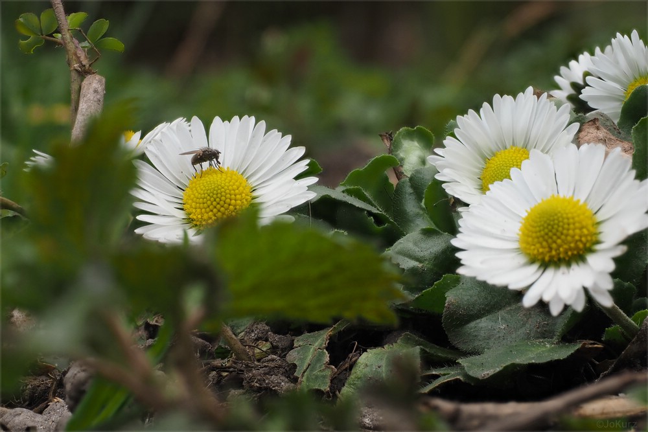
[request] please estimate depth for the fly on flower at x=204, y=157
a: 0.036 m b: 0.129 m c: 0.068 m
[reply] b: 0.129 m
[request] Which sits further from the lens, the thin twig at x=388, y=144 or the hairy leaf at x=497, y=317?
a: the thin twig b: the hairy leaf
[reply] a: the thin twig
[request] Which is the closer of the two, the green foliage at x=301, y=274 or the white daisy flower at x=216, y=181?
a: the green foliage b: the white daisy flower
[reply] a: the green foliage
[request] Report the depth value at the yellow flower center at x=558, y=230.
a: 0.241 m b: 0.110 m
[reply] b: 0.110 m
